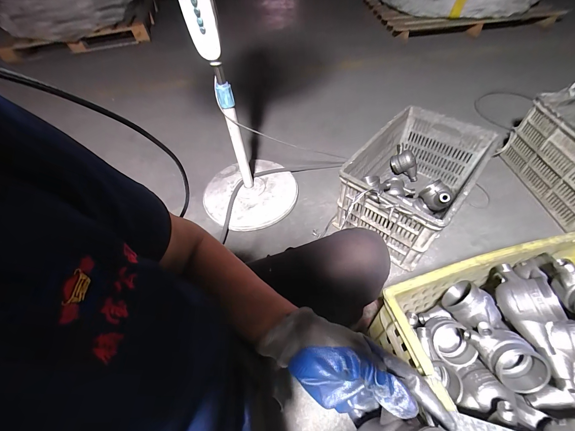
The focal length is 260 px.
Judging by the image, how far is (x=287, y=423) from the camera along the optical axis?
0.62m

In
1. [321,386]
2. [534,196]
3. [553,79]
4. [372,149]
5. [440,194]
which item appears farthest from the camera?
[553,79]

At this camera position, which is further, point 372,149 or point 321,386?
point 372,149

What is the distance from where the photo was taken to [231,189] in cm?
103.7

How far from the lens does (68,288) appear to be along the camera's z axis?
0.448 ft

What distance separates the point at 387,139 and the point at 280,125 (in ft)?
2.48

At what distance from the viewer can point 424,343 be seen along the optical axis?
1.698 feet

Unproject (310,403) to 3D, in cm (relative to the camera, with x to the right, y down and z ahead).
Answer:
(5.7, 46.8, 64.3)

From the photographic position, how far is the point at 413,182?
3.451 ft

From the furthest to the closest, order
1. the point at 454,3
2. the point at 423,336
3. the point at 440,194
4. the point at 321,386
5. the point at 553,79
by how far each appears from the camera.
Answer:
the point at 454,3 → the point at 553,79 → the point at 440,194 → the point at 423,336 → the point at 321,386

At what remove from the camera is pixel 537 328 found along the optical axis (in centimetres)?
45.0

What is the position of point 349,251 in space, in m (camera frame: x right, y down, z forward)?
(0.094, 0.054, 0.389)

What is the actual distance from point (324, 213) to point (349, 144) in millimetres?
725

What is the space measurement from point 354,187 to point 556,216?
0.73 meters

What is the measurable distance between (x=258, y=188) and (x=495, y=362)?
0.83 m

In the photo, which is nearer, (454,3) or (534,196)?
(534,196)

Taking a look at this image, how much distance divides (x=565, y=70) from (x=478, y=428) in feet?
4.92

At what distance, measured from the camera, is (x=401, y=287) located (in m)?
0.49

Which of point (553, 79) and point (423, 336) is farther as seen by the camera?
point (553, 79)

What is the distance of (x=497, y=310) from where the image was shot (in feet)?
1.68

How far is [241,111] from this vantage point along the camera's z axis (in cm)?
141.0

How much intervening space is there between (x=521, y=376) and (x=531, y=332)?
3.49 inches

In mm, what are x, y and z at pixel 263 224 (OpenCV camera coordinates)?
(-91, 34, 966)
